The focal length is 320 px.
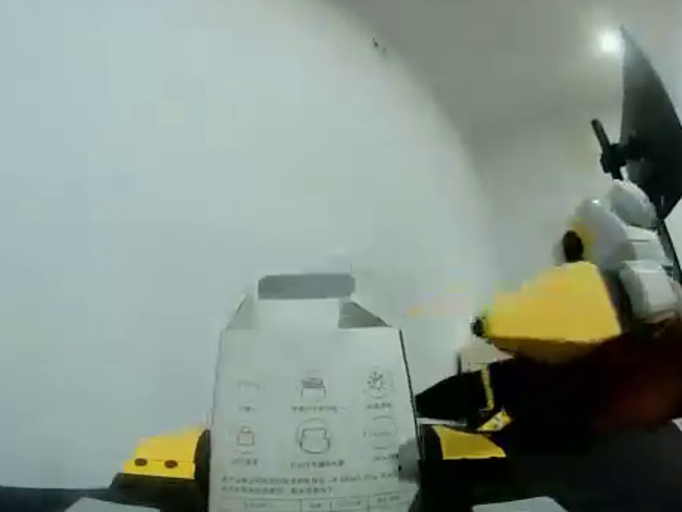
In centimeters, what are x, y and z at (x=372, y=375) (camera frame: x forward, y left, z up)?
(9.7, -1.1, -3.8)

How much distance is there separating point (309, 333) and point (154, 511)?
0.245 ft

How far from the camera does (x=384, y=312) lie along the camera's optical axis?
80.4 centimetres

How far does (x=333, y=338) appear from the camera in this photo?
0.10 m

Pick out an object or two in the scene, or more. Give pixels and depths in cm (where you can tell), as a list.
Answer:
- dark monitor [654,121]
- plain white wall [124,203]: 36.3 cm
- tall white box [309,494]: 7.0 cm

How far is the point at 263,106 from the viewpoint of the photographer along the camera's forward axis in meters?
0.63

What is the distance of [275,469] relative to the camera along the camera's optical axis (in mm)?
74

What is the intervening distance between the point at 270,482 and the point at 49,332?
37.2 centimetres

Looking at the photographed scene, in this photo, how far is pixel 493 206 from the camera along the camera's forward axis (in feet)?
7.24

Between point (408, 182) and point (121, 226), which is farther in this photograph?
point (408, 182)

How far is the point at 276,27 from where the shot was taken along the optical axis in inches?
29.56

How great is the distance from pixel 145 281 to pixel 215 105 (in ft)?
1.19

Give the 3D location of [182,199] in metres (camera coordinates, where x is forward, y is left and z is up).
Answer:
(0.441, 0.242, 0.094)

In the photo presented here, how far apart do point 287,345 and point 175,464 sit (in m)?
0.05

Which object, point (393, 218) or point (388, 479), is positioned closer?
point (388, 479)

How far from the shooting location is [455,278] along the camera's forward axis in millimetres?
1280

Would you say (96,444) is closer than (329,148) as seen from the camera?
Yes

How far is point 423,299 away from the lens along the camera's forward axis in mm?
998
